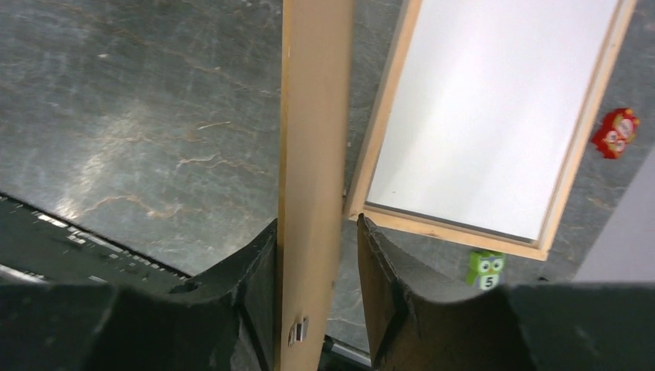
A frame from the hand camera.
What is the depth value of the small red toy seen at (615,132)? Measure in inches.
19.8
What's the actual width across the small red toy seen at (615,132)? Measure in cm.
7.6
